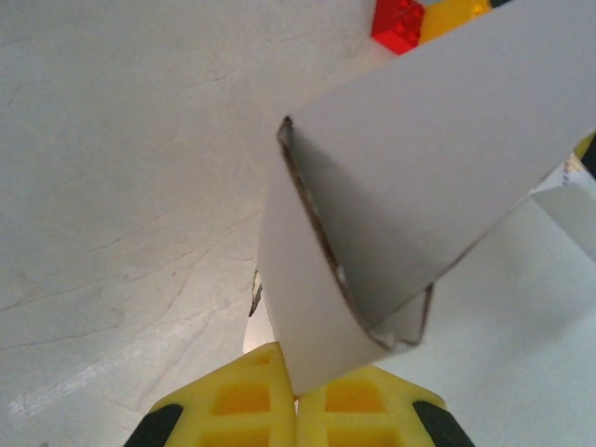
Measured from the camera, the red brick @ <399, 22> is 26 centimetres away.
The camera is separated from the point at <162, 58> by 18 centimetres.
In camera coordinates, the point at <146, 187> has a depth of 19 centimetres.
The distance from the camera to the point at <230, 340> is 23 centimetres.
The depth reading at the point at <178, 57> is 19 centimetres.
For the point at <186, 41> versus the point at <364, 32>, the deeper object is the point at <364, 32>.
